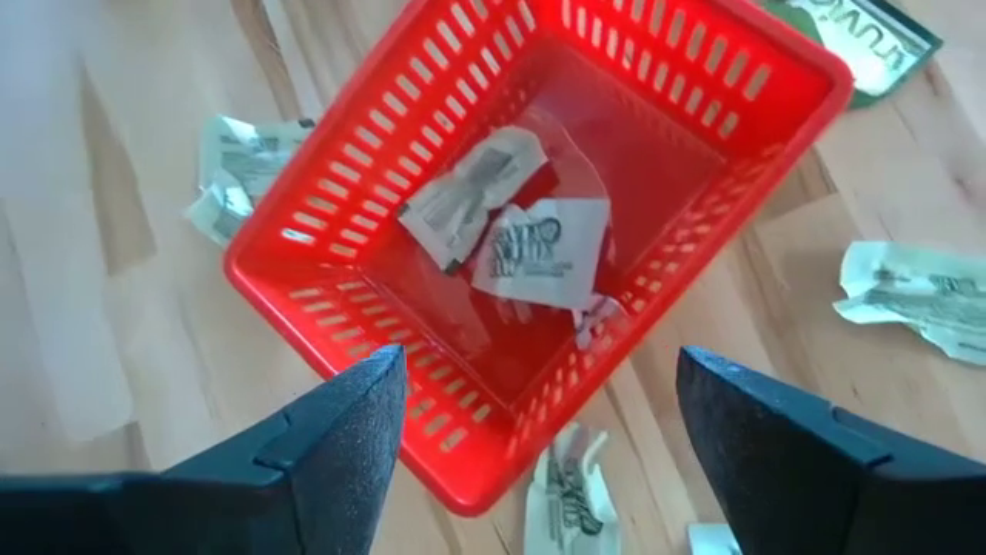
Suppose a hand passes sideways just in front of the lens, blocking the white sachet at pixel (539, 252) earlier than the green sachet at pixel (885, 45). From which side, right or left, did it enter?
Left
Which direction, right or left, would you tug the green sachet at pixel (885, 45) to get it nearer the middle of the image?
Left
